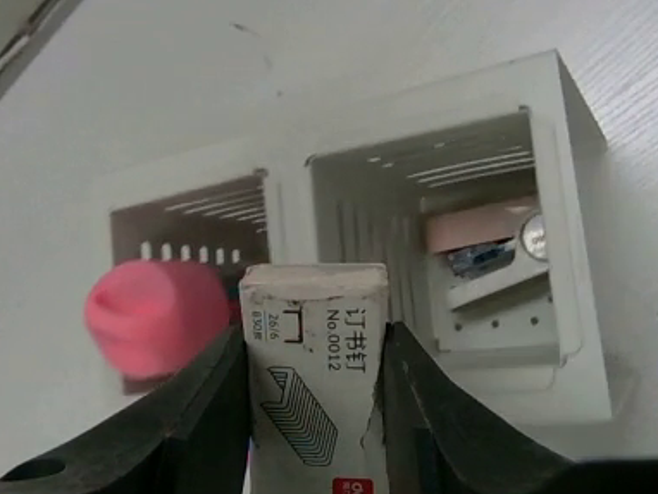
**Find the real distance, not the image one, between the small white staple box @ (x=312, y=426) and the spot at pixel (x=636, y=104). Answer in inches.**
Just about 9.7 inches.

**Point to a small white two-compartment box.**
(x=572, y=228)

